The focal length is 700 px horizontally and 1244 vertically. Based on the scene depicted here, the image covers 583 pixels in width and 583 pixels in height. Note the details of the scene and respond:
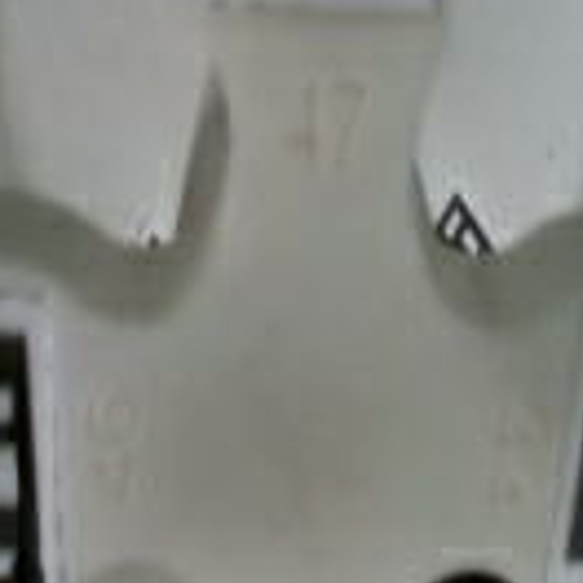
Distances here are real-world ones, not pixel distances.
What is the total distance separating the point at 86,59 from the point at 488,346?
136 mm

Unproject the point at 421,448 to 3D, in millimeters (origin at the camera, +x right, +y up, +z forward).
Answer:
(18, -12, 95)

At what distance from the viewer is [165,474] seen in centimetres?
9.6

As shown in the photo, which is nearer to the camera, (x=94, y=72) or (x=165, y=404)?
(x=165, y=404)

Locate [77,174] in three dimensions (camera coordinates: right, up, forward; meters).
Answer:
(-0.061, 0.019, 0.200)

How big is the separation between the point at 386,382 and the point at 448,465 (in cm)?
1.2

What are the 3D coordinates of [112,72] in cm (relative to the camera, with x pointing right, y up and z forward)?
(-4.9, 3.4, 19.2)

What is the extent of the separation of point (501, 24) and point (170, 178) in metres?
0.10

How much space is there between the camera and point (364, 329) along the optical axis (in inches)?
3.53

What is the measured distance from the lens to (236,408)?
0.09m

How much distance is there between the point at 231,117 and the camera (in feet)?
0.27

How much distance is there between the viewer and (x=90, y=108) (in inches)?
7.68

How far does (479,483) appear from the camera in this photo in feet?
0.32

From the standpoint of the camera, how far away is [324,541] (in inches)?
3.88

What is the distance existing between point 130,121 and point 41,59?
25mm

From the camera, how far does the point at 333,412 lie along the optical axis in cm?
9.3

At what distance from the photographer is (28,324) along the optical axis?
89 millimetres

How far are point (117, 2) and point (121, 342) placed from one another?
0.11m

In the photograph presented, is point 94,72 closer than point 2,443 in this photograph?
No

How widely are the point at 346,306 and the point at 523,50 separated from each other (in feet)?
0.40
